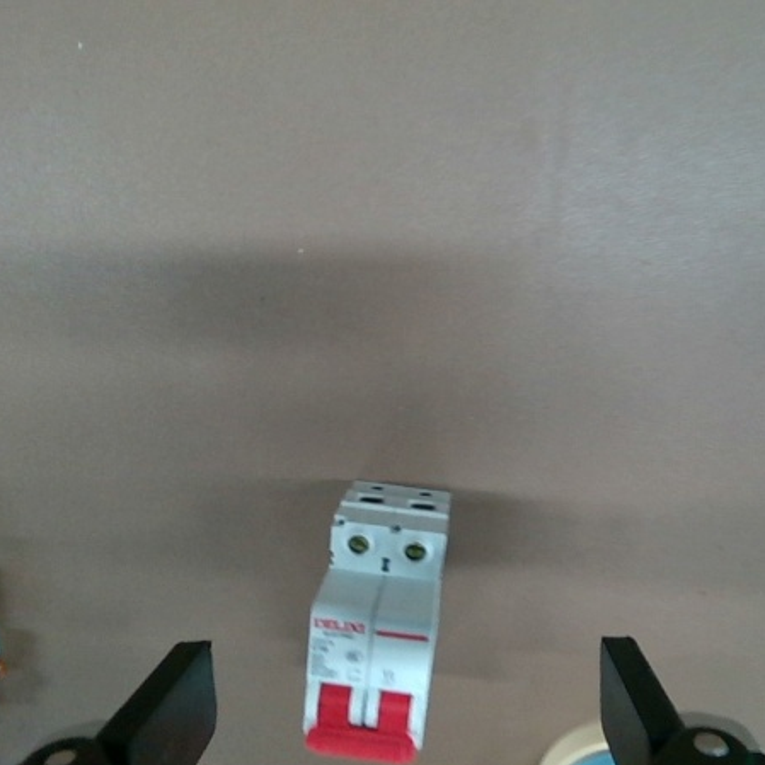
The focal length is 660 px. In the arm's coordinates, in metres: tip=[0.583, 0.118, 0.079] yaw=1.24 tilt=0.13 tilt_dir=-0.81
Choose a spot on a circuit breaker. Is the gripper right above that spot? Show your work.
Circuit breaker: at (379, 619)
Going straight down, the gripper lands at: (423, 566)
Gap right in the picture: about -0.012 m
Gap up in the picture: about -0.006 m
Picture right, in the arm's axes = (cos(yaw), sin(yaw)) = (cos(1.24), sin(1.24)) = (0.325, 0.946)
Picture up, in the arm's axes = (-sin(yaw), cos(yaw)) = (-0.946, 0.325)
Move = gap right * picture right + gap up * picture up = -0.012 * (0.325, 0.946) + (-0.006) * (-0.946, 0.325) = (0.002, -0.013) m
Goal = tip + move = (0.583, 0.118) + (0.002, -0.013) = (0.585, 0.105) m
Length of the move = sqrt(0.002^2 + (-0.013)^2) = 0.013 m
Lined up (within 0.02 m)? 0.013 < 0.02, so yes
